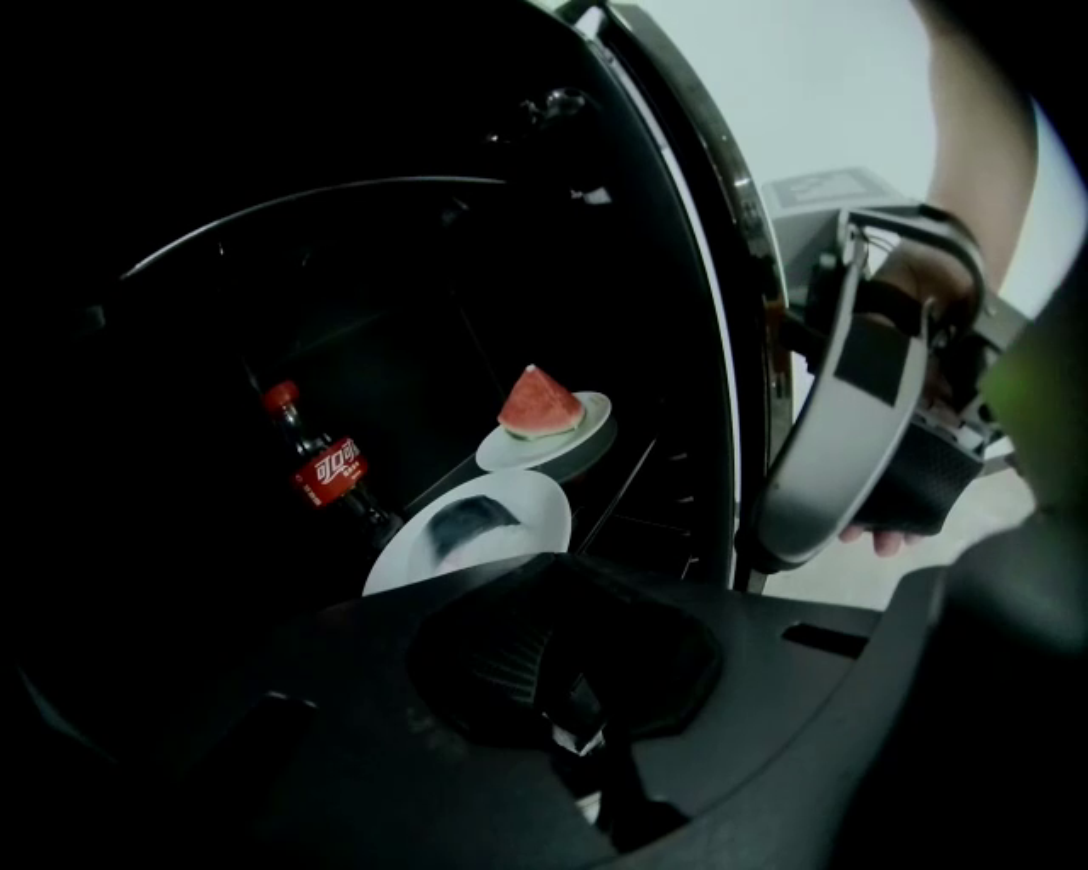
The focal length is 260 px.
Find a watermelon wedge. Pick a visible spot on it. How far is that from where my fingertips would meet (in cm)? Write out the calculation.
Where the fingertips would meet: at (566, 550), depth ≈ 11.0 cm
Watermelon wedge: at (541, 406), depth ≈ 23.4 cm
Forward = object depth − fingertip depth = 23.4 − 11.0 = 12.4 cm
Right of the fingertips ≈ -1.5 cm
Down from the fingertips ≈ -7.7 cm
Total distance = √(forward² + right² + down²) = √(12.4² + (-1.5)² + (-7.7)²) = 14.7 cm
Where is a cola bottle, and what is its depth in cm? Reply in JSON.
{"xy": [325, 468], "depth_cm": 14.1}
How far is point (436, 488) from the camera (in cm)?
27.3
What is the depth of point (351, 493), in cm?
15.6
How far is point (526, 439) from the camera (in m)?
0.255
